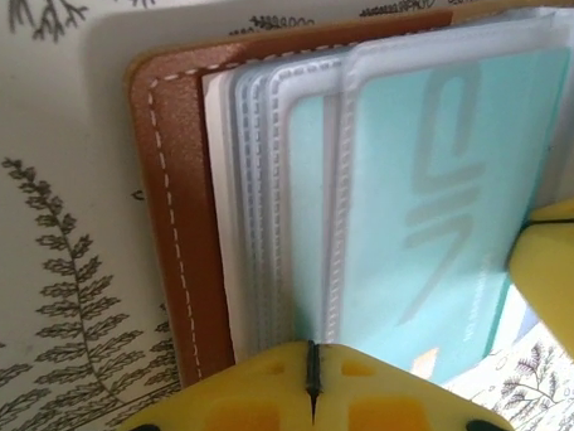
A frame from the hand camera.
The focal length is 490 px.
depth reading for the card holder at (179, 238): 76mm
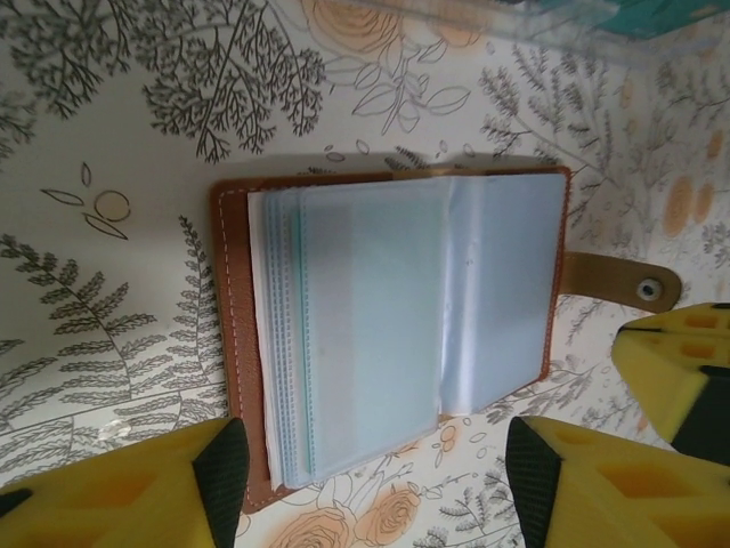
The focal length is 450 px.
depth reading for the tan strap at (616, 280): 204mm
